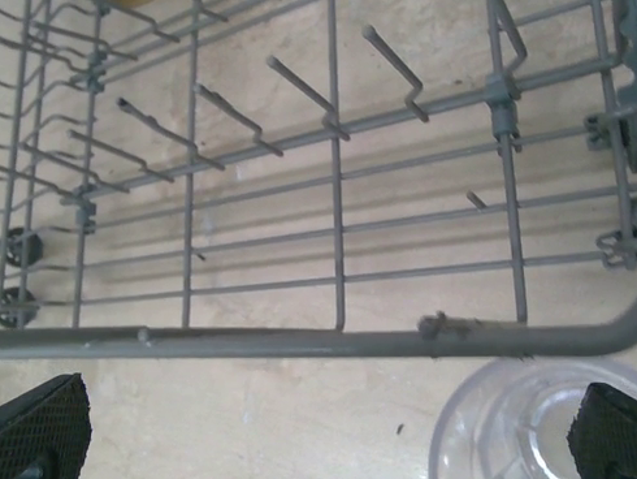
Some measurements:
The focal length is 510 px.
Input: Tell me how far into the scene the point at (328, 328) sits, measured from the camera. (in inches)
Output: 11.9 inches
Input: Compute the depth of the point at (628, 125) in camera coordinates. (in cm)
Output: 20.8 centimeters
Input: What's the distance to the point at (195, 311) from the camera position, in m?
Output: 0.358 meters
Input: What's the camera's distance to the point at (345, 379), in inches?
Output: 11.5 inches
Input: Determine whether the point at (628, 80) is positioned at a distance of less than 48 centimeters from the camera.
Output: yes
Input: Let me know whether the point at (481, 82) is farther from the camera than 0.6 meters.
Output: no
